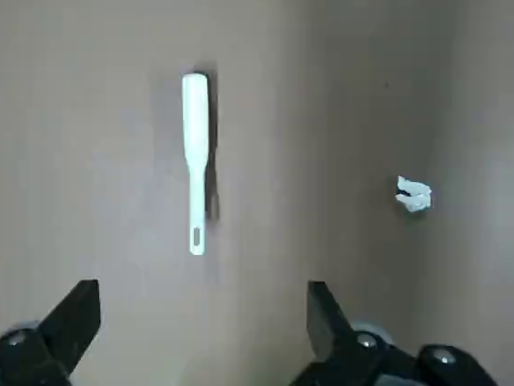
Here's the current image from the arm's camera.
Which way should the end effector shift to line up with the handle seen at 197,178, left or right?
My answer: left.
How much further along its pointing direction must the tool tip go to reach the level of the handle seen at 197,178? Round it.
17 inches in the pointing direction.
